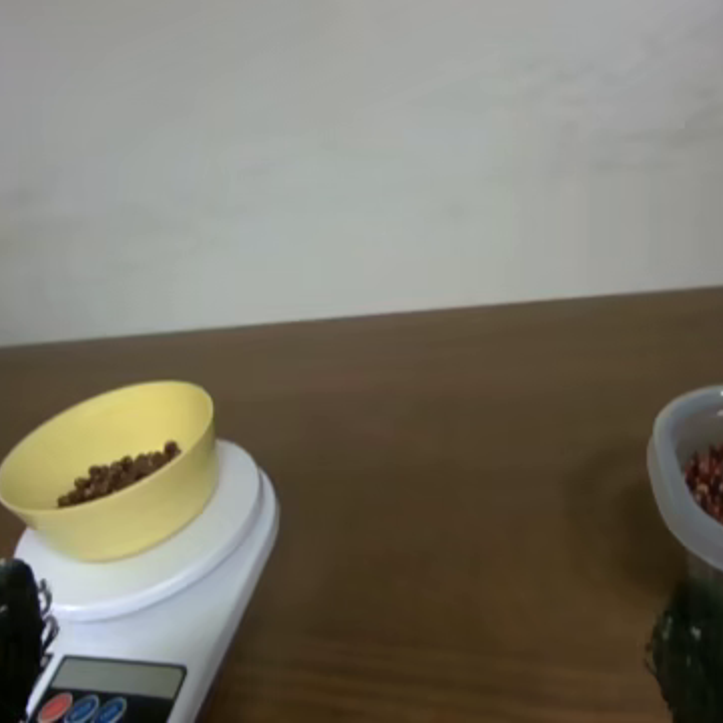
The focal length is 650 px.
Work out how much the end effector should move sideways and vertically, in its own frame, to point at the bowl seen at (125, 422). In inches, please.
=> It's 5.8 in left and 5.3 in down in the gripper's frame.
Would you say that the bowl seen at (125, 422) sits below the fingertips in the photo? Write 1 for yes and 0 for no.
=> 0.
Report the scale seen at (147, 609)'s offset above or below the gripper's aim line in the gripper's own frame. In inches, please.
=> It's 6.9 in down.
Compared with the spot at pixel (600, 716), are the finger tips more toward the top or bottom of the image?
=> The finger tips are closer to the top edge than the spot at pixel (600, 716).
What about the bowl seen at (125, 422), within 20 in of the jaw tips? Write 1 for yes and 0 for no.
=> 1
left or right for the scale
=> Pretty sure it's left.
